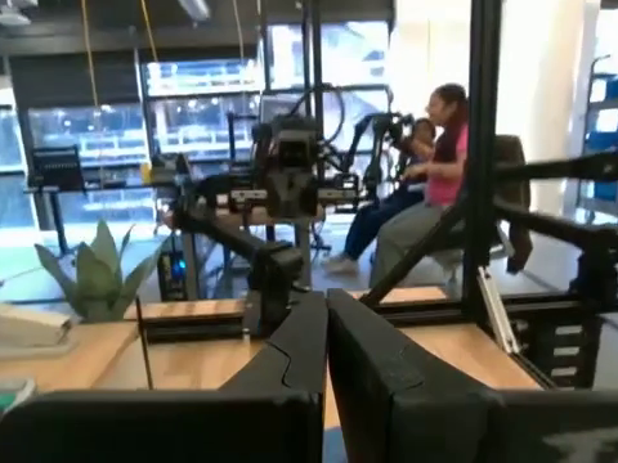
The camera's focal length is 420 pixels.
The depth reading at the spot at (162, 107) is 14 ft.
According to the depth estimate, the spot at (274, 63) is 14 ft from the camera.
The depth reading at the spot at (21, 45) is 13 ft.
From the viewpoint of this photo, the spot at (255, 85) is 14 ft away.
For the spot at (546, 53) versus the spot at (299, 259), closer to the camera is the spot at (299, 259).
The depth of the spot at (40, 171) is 13 ft.
